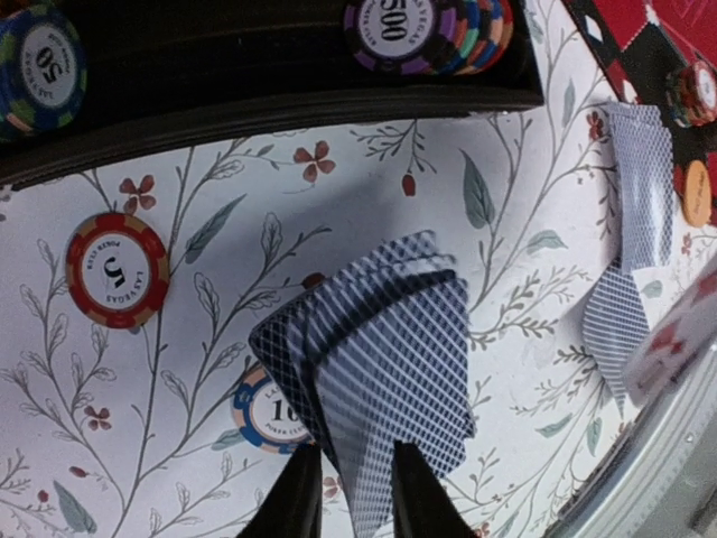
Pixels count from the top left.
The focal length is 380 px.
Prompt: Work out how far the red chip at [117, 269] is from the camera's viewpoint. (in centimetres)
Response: 11.3 cm.

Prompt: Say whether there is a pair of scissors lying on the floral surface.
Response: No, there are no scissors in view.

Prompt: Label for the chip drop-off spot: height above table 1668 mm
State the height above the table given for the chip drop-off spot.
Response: 1668 mm

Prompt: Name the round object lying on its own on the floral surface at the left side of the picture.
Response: It is a red and yellow poker chip marked with a 5.

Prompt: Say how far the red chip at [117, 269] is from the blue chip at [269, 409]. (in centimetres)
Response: 7.4 cm.

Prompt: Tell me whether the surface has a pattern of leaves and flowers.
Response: Yes, it is printed with leaves, stems and small red flowers.

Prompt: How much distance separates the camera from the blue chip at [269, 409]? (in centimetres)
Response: 13.2 cm.

